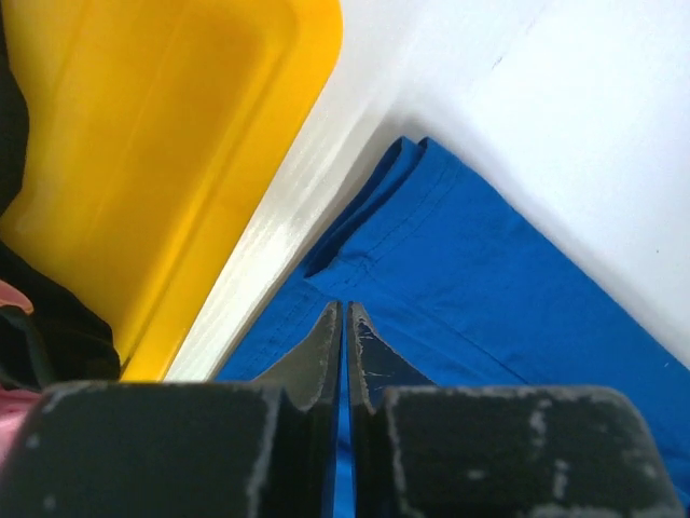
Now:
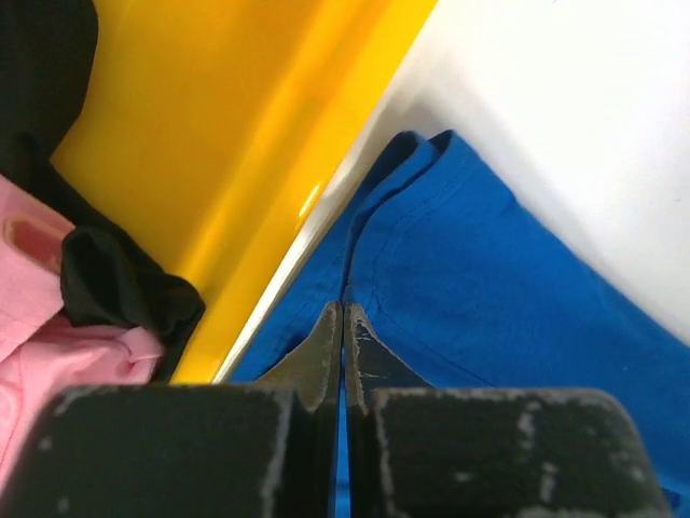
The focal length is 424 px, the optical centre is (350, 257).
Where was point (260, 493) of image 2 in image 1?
on the gripper
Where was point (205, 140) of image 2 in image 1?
[140, 209]
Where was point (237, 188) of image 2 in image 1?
[173, 252]
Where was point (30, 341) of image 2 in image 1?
out of view
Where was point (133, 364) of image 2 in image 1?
hidden
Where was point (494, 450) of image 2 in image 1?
on the gripper
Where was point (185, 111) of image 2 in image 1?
[119, 184]
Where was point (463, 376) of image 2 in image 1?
hidden
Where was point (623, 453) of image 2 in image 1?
on the gripper
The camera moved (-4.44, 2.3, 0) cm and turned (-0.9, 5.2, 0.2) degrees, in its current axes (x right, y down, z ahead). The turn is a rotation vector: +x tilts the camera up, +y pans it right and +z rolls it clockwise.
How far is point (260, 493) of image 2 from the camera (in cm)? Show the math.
In image 1: it moves with the camera, so can't triangulate
Depth ≈ 3.1 cm
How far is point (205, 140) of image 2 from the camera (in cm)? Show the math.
In image 1: (140, 209)
Lens distortion: small
With the camera's turn undone = (140, 209) rotated by (0.9, -5.2, -0.2) degrees = (89, 200)
Parallax in x = 89 - 205 = -116 px
Pixels from centre = 89 - 350 = -261 px
Depth = (focal length * move right - pixels from centre * move ahead) / parallax = (424 * (-4.44) - (-261) * 0) / (-116) = (-1882.56 - 0) / (-116) = -1882.56 / (-116) = 16.2 cm
